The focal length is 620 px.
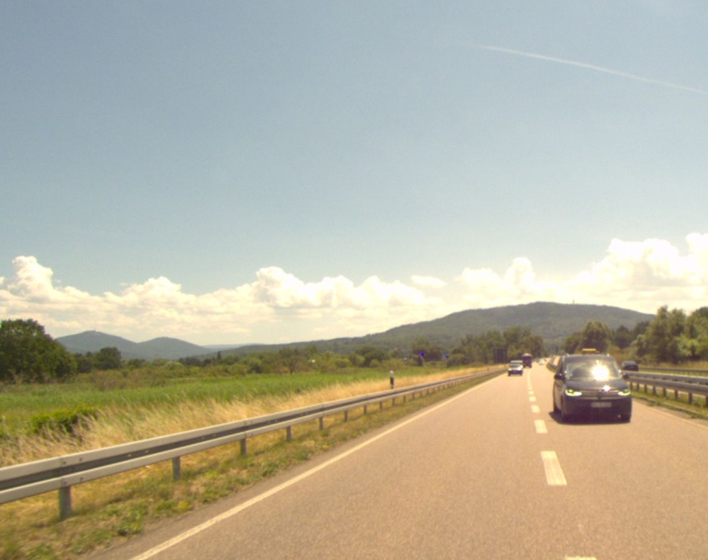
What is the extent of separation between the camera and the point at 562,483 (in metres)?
7.72

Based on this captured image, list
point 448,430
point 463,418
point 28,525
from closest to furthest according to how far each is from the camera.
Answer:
1. point 28,525
2. point 448,430
3. point 463,418

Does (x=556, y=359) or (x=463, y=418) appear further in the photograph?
(x=556, y=359)

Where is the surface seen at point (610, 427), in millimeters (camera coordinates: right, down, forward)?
(6132, 3508, 13853)

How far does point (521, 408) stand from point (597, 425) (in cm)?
696

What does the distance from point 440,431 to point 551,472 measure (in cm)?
641

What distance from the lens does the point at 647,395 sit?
23.4 metres

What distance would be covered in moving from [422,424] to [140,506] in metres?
10.2

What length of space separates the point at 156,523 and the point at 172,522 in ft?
0.48

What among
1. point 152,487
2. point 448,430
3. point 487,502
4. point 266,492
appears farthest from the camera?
point 448,430

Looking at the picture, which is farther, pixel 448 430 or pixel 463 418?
pixel 463 418

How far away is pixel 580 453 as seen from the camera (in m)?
10.3

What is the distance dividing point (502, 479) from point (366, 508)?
7.42 feet

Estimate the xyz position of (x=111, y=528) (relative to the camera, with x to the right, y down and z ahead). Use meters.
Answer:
(-2.37, 2.57, 6.98)

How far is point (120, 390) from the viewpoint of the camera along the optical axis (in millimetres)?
67829

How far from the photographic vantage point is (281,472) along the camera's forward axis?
395 inches

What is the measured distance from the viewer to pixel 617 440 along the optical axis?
37.8 feet

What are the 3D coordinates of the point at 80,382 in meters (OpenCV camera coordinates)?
(-25.77, 10.75, 71.24)

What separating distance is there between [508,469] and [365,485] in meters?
2.20

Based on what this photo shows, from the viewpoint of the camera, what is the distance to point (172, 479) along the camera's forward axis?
10.4m

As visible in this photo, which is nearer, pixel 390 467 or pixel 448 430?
pixel 390 467

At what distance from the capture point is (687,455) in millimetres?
9203

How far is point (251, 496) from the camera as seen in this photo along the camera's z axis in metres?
8.59
